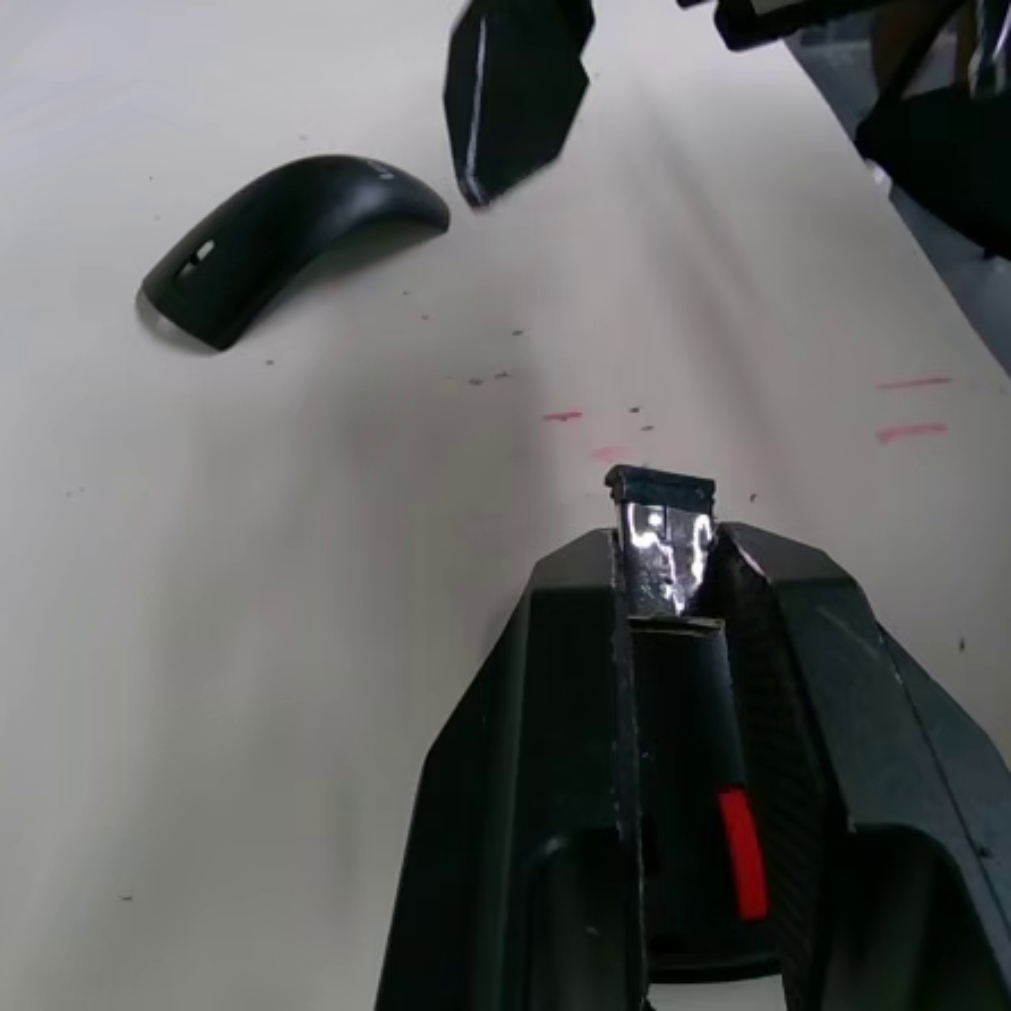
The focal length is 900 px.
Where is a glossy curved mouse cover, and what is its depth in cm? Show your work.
Position in the image: (291, 241)
Opposite edges: (155, 310), (406, 174)
Size in the image = sqrt((406 - 155)^2 + (310 - 174)^2) = 285 px
Actual size ≈ 10.4 cm
Depth = focal length * actual size / size in the image = 900 * 10.4 / 285 = 32.8 cm
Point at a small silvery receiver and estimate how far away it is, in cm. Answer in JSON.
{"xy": [663, 538], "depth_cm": 10.2}
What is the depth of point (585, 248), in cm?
32.9
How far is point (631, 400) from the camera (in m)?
0.269
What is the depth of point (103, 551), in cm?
23.4
